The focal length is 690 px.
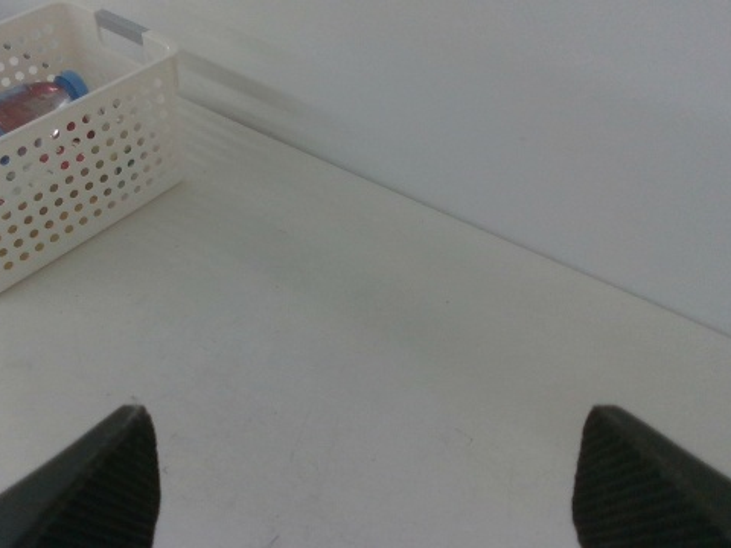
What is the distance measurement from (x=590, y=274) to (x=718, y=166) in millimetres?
157

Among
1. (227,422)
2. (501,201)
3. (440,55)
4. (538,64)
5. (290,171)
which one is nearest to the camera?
(227,422)

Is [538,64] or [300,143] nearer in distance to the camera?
[538,64]

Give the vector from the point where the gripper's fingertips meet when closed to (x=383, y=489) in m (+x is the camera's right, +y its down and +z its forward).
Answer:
(0.012, 0.117, 0.360)

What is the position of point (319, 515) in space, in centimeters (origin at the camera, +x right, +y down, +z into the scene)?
(-3.1, 16.2, 46.2)

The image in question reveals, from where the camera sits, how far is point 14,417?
500mm

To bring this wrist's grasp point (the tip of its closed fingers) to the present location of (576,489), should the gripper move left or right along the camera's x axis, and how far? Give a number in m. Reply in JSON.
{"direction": "right", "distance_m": 0.037}

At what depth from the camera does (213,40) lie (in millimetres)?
741

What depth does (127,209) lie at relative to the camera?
667 mm

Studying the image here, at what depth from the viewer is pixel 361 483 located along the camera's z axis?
0.480 metres

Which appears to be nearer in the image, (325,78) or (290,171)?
(325,78)

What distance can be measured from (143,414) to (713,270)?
21.95 inches

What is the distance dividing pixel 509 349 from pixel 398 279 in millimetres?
119

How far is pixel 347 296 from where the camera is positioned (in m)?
0.612

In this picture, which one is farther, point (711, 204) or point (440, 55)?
point (440, 55)

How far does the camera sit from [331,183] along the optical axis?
733 mm

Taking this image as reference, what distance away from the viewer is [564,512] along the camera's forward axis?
477 mm

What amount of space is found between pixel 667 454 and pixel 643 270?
0.546 meters

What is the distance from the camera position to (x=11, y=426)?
0.494m

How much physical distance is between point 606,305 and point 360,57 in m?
0.316

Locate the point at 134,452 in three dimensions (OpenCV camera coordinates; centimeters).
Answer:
(-3.6, 2.8, 10.4)

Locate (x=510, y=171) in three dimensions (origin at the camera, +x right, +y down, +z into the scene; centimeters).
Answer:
(12.9, -9.2, 62.4)

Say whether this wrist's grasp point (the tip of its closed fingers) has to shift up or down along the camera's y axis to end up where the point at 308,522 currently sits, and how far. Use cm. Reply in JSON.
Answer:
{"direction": "down", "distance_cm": 13.3}

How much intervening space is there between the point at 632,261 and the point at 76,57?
59.8 centimetres

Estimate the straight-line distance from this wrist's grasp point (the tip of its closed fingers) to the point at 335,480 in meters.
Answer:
0.380

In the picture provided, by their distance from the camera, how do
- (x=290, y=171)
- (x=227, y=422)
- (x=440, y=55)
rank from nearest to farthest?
(x=227, y=422)
(x=440, y=55)
(x=290, y=171)

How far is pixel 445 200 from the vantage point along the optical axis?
689mm
